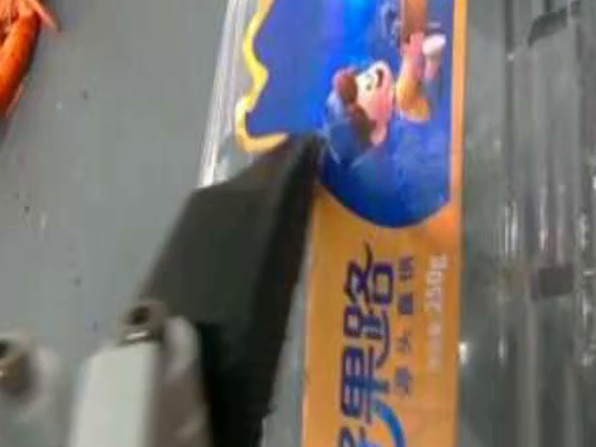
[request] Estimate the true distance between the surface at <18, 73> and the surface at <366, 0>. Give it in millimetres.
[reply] 227 mm
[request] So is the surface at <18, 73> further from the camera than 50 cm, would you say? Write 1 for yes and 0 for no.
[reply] 0
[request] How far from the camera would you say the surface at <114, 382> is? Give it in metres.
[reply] 0.079 m
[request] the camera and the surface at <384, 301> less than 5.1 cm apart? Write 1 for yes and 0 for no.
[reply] 0
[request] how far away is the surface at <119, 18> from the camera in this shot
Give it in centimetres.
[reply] 27.8 cm
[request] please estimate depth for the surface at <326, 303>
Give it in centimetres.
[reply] 12.2 cm
